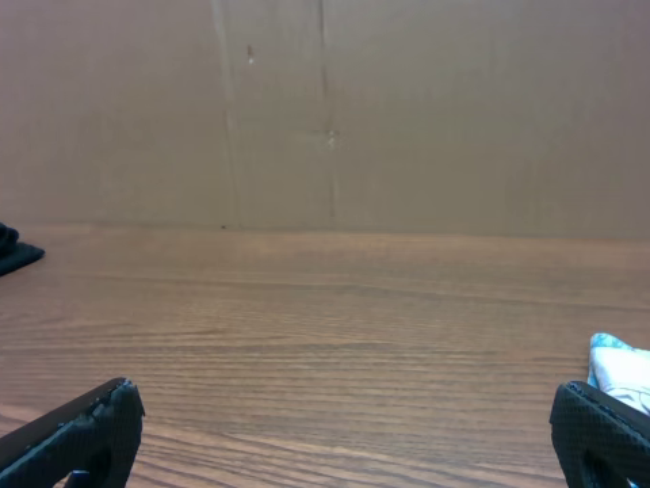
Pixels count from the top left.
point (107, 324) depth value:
47.7 cm
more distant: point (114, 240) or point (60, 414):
point (114, 240)
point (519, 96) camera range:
53.4 cm
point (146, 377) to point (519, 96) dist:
51.9 cm
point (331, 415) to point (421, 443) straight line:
7.1 cm
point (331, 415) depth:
33.9 cm
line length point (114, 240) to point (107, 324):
24.9 cm
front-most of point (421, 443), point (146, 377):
point (421, 443)
